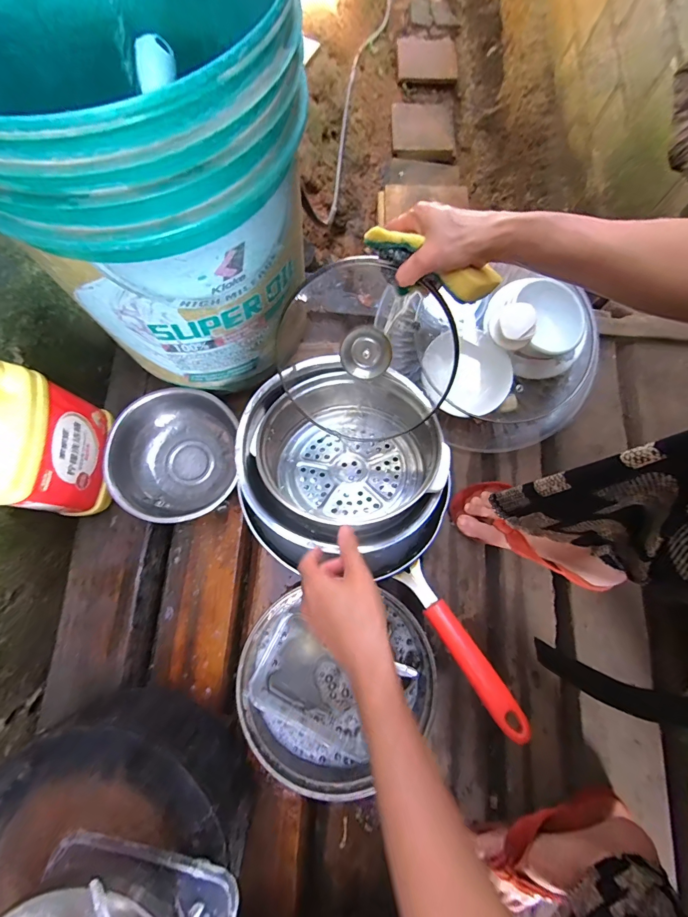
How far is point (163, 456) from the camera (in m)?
0.517
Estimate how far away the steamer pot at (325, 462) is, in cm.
52.9
